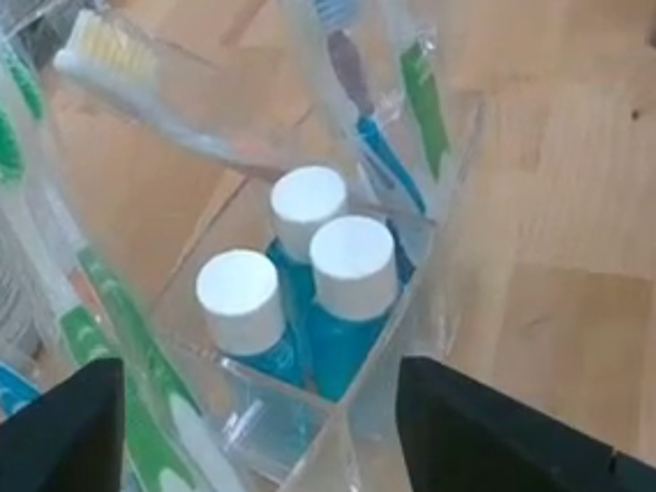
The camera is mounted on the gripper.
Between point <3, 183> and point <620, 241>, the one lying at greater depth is point <620, 241>.
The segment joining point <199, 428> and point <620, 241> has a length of 7.6 inches.
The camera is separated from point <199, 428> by 8.1 inches.
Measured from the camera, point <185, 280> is 13.0 inches away.
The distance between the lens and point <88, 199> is 14.7 inches.
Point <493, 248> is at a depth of 12.7 inches.
